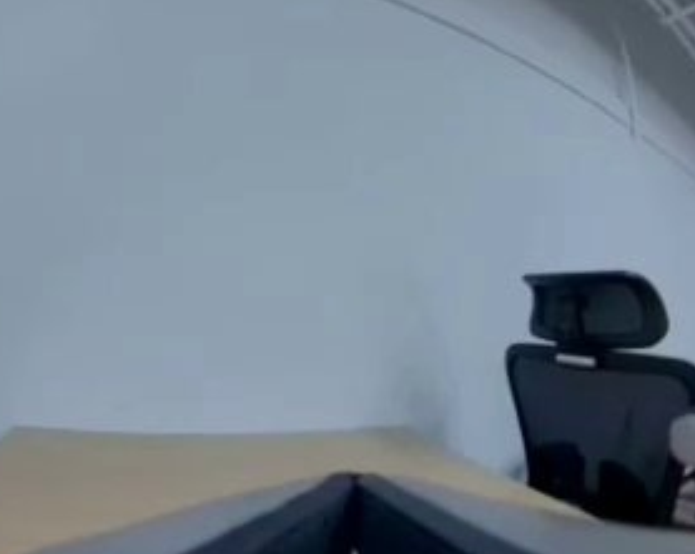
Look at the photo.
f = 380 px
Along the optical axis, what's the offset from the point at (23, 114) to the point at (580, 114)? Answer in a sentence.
The point at (580, 114) is farther from the camera than the point at (23, 114) by 0.635 m.
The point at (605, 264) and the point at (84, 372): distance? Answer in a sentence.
The point at (605, 264) and the point at (84, 372) are 1.652 m apart.
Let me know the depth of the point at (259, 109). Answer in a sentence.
The photo places the point at (259, 109) at a depth of 0.833 m.
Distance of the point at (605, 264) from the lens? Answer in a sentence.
Measured from the camera, the point at (605, 264) is 1.281 m away.
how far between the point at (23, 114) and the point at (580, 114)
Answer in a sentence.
In the real scene, the point at (23, 114) and the point at (580, 114) are separated by 1.723 m, point to point.
